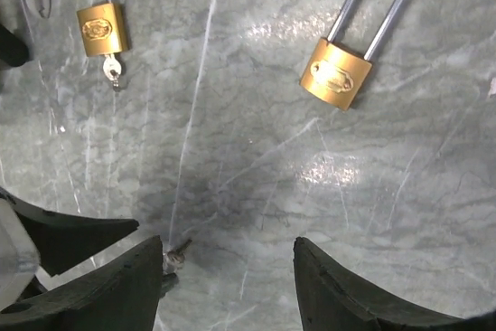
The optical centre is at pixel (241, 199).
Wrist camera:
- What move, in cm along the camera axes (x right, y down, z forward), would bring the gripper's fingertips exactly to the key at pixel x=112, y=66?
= (-9.0, -11.7, 11.3)
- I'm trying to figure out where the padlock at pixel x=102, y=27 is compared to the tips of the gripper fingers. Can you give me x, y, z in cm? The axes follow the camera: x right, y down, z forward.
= (-9.1, -13.9, 9.7)
